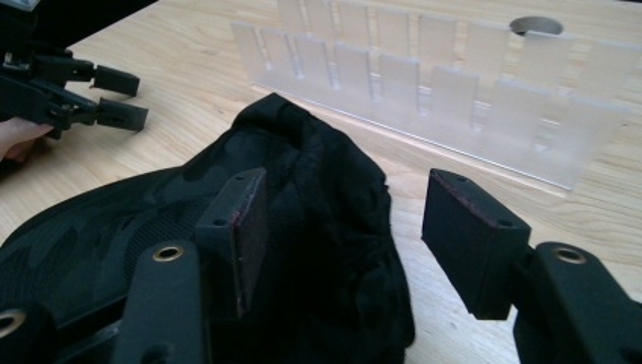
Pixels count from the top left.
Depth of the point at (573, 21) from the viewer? 35.4 centimetres
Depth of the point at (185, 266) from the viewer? 6.2 centimetres
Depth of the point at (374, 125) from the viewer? 28.5 centimetres
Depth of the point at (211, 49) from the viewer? 41.7 centimetres
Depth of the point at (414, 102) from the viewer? 24.4 centimetres
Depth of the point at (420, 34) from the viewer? 26.6 centimetres
